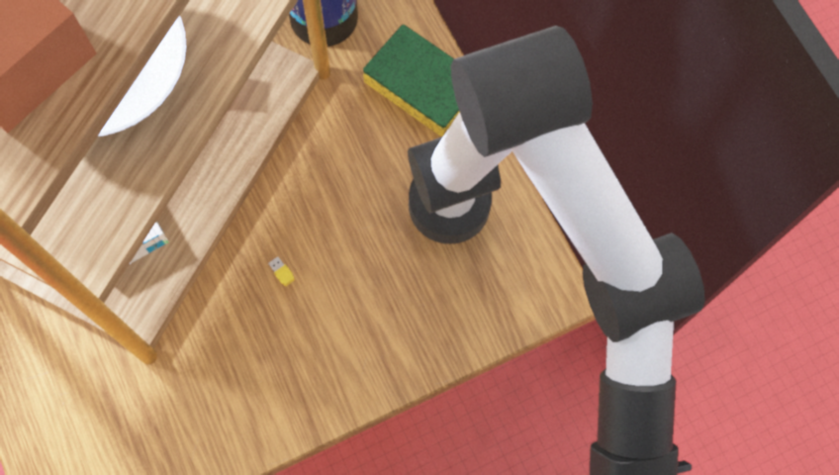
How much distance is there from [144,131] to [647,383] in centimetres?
46.5

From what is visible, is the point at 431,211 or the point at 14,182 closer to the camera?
the point at 14,182

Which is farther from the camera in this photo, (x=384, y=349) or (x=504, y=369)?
(x=504, y=369)

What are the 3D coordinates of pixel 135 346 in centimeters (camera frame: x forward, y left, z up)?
(93.0, 26.0, -10.0)

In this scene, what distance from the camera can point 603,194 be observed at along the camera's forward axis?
685 mm

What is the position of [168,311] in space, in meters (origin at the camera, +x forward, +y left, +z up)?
(0.999, 0.247, -0.072)

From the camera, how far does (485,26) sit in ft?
5.410

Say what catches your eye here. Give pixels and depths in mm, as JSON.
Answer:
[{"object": "USB stick", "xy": [281, 271], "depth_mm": 1022}]

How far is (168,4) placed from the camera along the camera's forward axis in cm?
70.9

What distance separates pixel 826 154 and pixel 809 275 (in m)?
0.938

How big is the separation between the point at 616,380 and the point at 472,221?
0.939 ft

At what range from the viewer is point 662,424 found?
0.774m

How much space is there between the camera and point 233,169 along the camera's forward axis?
1.048 metres

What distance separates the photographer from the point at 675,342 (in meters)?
1.722

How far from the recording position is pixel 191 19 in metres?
0.904

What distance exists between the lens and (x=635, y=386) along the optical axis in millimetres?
768

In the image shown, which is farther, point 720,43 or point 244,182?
point 244,182

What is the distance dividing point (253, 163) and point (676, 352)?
940 millimetres
